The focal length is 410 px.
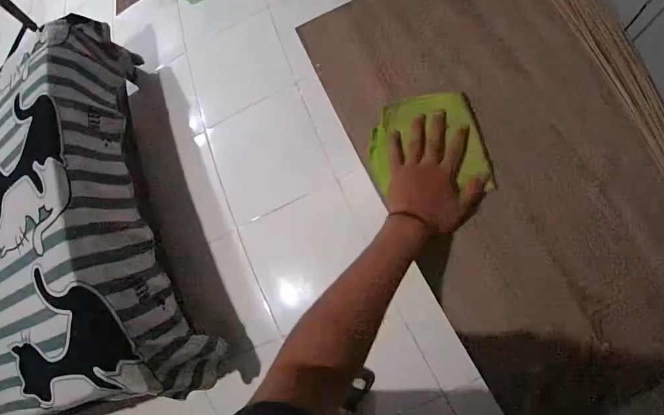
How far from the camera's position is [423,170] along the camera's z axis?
550 mm

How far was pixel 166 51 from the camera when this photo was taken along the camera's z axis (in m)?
1.743

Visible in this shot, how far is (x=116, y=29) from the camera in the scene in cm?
182.2

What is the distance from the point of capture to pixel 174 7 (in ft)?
5.909

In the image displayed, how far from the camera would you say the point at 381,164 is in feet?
1.877

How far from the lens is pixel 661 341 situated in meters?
0.450

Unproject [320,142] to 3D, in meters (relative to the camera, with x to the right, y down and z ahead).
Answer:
(-0.045, -0.230, 1.459)

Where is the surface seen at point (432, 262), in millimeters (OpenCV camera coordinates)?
(134, 76, 543)

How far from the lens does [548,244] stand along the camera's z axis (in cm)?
51.2

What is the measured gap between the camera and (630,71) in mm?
514

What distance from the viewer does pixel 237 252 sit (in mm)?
1433
